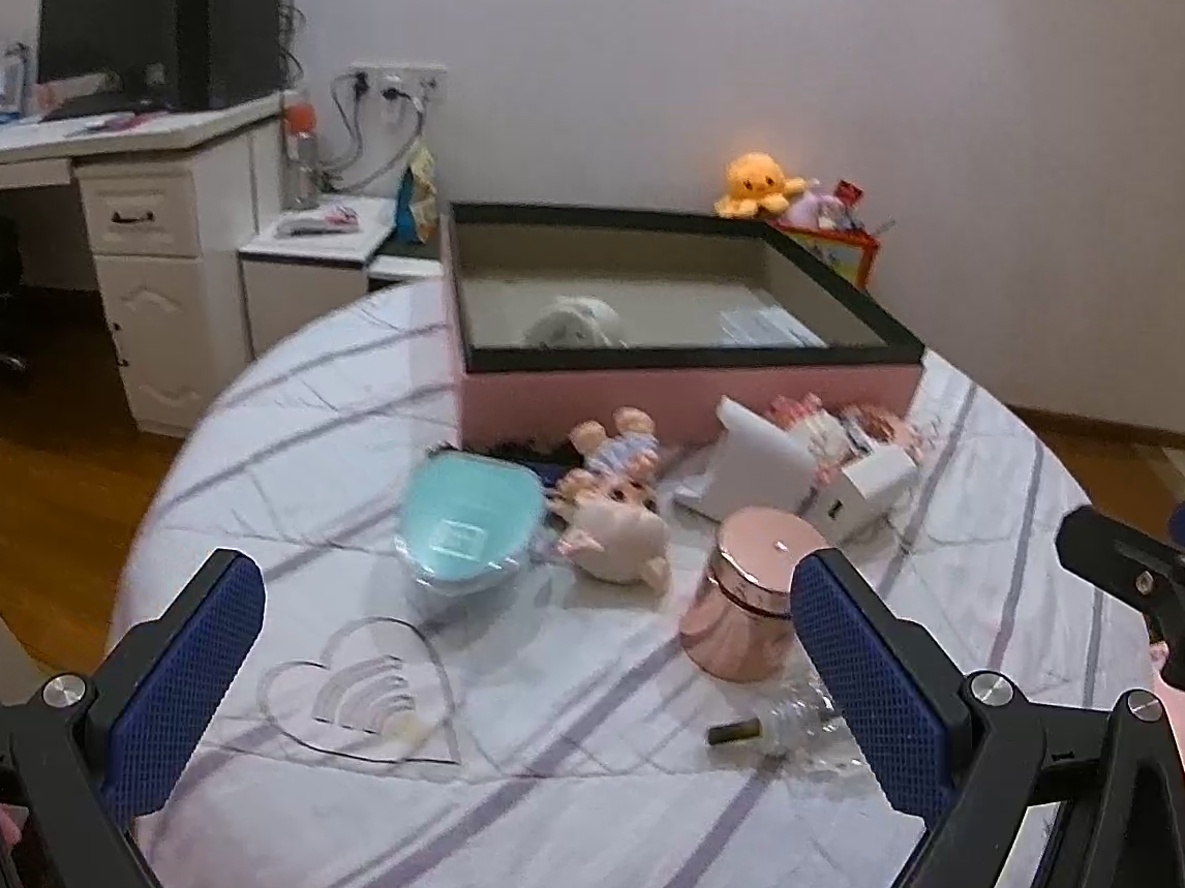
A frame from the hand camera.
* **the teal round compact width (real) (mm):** 50
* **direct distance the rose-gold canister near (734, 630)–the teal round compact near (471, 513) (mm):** 106
